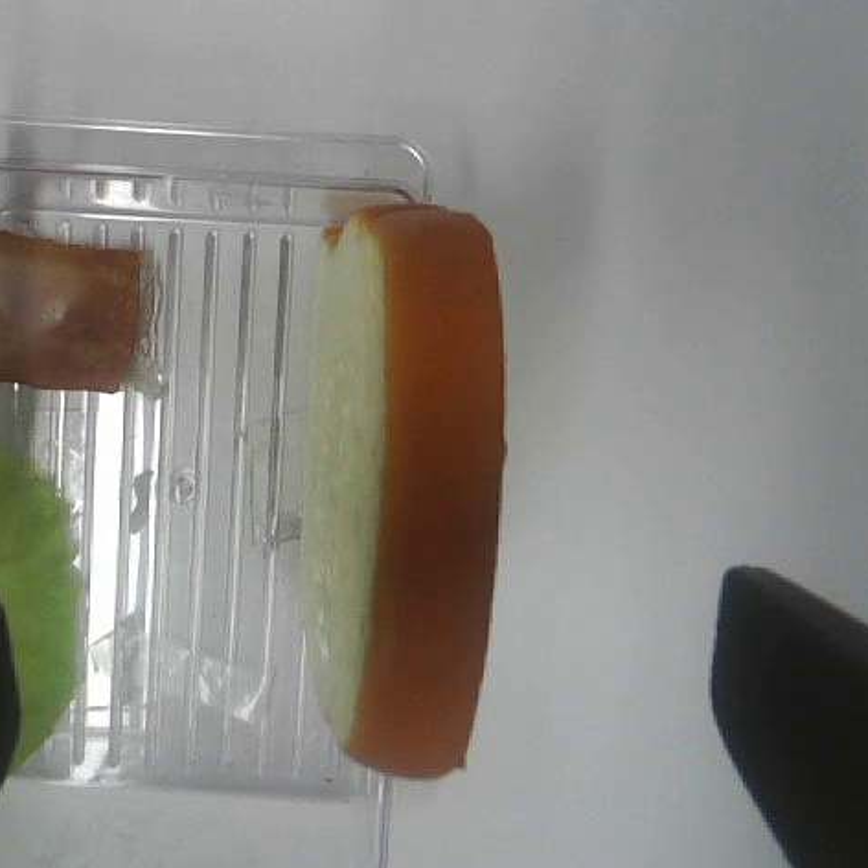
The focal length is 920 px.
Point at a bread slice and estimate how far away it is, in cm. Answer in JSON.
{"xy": [405, 468], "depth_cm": 13.9}
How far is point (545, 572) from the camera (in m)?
0.28
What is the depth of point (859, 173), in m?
0.26
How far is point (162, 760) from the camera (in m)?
0.29
